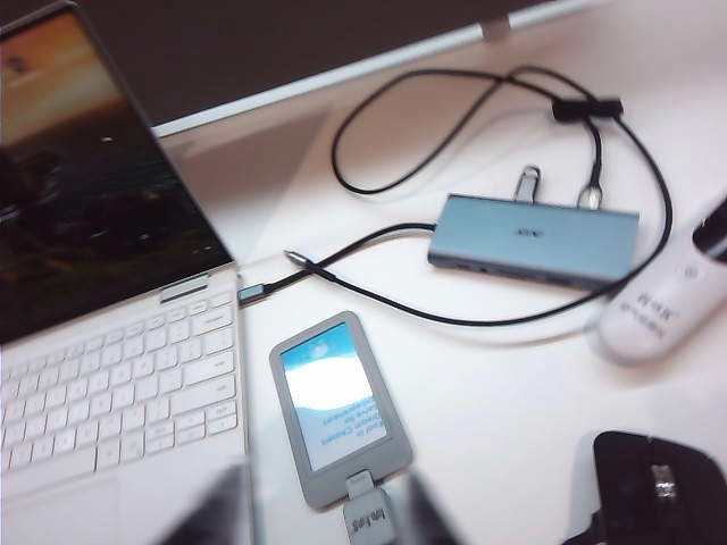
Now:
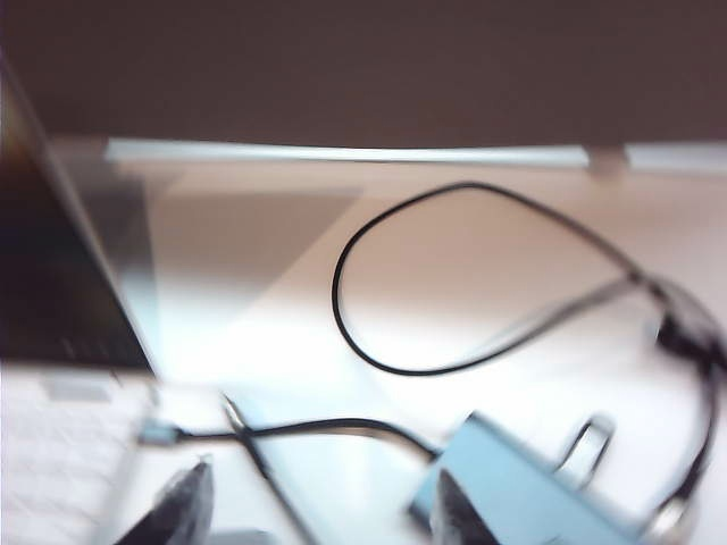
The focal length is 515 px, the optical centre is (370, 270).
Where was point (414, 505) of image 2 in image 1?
[430, 253]
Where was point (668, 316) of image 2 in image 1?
[558, 101]
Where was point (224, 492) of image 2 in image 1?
[310, 302]
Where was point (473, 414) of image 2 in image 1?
[451, 195]
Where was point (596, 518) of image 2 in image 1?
[541, 214]
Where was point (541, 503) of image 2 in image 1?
[507, 220]
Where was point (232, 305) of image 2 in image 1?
[268, 207]
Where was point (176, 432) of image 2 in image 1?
[262, 286]
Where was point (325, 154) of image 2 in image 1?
[294, 94]
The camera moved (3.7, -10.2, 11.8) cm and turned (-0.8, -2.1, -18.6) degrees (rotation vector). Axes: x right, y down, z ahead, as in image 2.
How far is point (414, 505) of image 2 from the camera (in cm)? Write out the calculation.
Match in image 1: (430, 253)
Lens distortion: small
Without the rotation = (430, 253) rotated by (0.8, 2.1, 18.6) degrees = (452, 269)
Disparity in y = 269 - 505 = -236 px
Pixels from centre = 269 - 270 = -1 px
Depth = (focal length * move down - pixels from centre * move ahead) / disparity = (515 * (-10.2) - (-1) * 11.8) / (-236) = (-5253 - (-11.8)) / (-236) = -5241.2 / (-236) = 22.2 cm
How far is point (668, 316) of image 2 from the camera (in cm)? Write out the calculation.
Match in image 1: (558, 101)
Lens distortion: small
Without the rotation = (558, 101) rotated by (0.8, 2.1, 18.6) degrees = (627, 164)
Disparity in y = 164 - 316 = -152 px
Pixels from centre = 164 - 270 = -106 px
Depth = (focal length * move down - pixels from centre * move ahead) / disparity = (515 * (-10.2) - (-106) * 11.8) / (-152) = (-5253 - (-1250.8)) / (-152) = -4002.2 / (-152) = 26.3 cm
